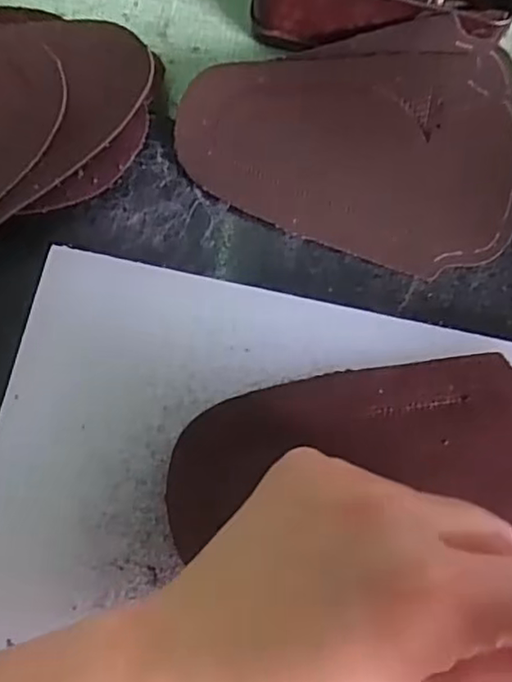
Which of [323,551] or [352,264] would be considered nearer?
[323,551]

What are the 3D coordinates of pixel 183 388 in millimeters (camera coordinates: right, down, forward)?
(-27, 18, 239)

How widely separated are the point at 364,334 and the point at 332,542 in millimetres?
102

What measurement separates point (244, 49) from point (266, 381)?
196mm

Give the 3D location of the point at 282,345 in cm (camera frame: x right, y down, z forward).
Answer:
(1.0, 0.2, 24.2)

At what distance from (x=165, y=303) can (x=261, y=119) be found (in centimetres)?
10.7

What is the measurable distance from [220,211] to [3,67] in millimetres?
112

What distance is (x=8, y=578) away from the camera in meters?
0.223

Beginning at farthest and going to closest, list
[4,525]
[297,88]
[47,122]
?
[297,88]
[47,122]
[4,525]

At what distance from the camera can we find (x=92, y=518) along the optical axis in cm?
22.8

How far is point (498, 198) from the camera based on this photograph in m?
0.284

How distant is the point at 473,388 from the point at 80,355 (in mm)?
150

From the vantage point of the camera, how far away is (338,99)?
0.299 metres

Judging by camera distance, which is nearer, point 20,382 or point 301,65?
point 20,382

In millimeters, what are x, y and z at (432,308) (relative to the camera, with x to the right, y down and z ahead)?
(78, -14, 279)

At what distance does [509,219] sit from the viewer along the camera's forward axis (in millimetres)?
281

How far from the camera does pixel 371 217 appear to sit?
284 mm

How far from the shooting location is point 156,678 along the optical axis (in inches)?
6.30

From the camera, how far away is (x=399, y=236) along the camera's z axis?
0.282 metres

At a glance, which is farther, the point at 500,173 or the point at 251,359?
the point at 500,173

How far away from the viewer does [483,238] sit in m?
0.280

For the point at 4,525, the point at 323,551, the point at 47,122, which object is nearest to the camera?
the point at 323,551
